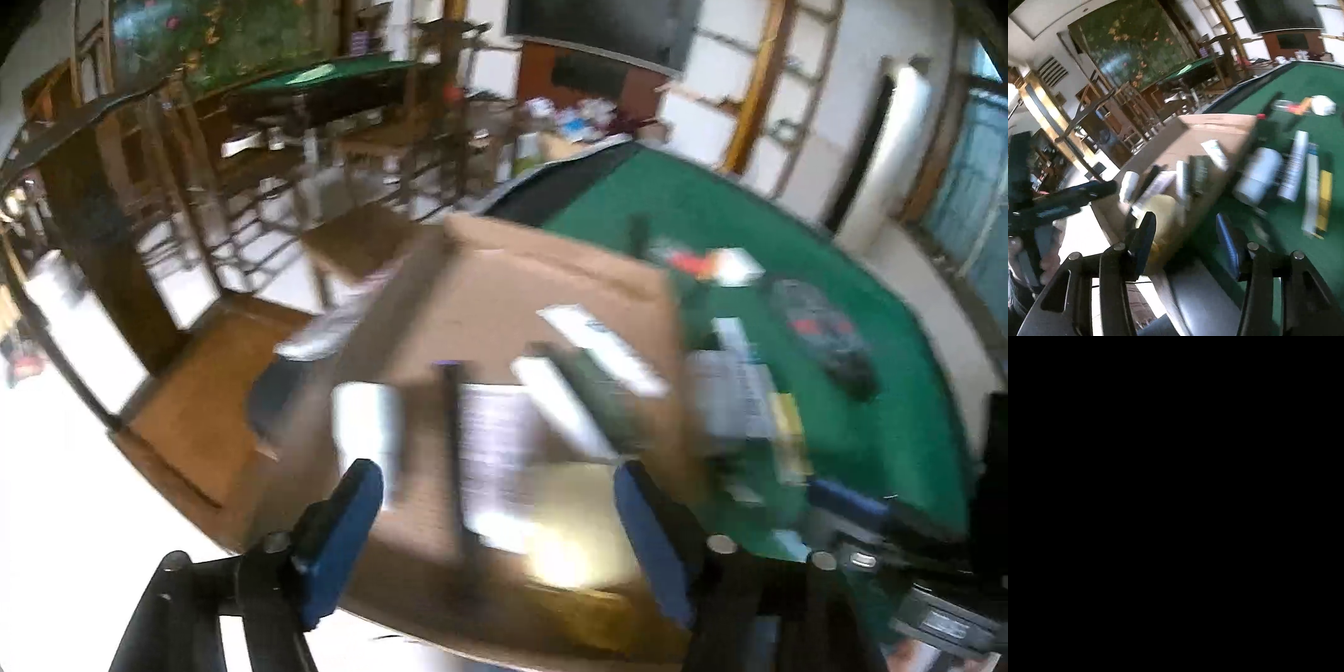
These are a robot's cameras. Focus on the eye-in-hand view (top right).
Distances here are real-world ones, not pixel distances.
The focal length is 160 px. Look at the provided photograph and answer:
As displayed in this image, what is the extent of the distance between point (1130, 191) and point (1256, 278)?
0.273 meters

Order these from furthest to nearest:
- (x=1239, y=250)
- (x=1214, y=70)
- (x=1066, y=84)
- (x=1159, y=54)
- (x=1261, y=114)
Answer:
(x=1066, y=84) → (x=1159, y=54) → (x=1214, y=70) → (x=1261, y=114) → (x=1239, y=250)

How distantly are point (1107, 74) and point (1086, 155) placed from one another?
1598 mm

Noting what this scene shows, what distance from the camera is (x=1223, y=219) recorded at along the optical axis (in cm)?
10.2

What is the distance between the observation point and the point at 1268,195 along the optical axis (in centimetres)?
16.7

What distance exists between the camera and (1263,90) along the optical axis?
0.396m

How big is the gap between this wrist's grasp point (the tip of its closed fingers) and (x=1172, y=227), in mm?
70

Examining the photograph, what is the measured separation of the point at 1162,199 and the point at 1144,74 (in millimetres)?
3171

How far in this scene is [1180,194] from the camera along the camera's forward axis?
23.3 centimetres

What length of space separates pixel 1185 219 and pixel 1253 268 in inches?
5.44

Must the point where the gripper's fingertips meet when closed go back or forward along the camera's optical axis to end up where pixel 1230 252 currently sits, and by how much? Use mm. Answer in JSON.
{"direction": "back", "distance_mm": 52}

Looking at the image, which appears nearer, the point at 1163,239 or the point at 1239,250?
the point at 1239,250

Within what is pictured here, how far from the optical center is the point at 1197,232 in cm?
19.6

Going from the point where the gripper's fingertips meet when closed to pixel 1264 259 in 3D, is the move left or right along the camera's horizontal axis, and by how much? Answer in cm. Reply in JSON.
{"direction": "right", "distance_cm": 3.4}

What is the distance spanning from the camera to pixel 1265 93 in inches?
15.04

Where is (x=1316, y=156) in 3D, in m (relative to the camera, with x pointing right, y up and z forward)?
(0.210, 0.021, 0.170)

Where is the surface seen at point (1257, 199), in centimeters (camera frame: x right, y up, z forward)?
(9.8, -3.8, 17.2)

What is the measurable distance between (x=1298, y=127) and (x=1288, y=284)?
0.956ft

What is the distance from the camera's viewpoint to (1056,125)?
87.44 inches

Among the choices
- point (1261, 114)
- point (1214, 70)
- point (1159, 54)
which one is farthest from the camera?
point (1159, 54)

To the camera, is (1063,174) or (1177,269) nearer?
(1177,269)

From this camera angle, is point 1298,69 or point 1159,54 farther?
point 1159,54

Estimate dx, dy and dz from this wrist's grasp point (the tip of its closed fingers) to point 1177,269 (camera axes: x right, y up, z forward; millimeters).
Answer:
(-9, -81, 36)

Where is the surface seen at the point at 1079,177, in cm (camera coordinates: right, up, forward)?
(-223.6, -20.8, 319.7)

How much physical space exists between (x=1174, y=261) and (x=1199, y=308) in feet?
0.226

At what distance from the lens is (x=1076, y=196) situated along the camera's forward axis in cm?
13.5

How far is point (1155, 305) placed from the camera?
14.5 centimetres
